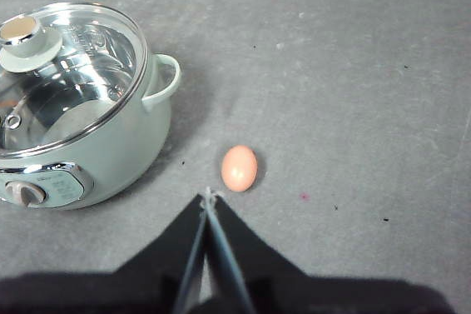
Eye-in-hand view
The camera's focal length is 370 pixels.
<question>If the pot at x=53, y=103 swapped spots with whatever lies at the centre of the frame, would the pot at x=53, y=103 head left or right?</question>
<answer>right</answer>
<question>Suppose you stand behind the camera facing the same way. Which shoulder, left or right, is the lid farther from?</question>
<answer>right</answer>
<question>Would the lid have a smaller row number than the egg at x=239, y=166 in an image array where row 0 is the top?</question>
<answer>yes</answer>
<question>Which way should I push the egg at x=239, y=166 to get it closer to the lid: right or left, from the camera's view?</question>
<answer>left</answer>
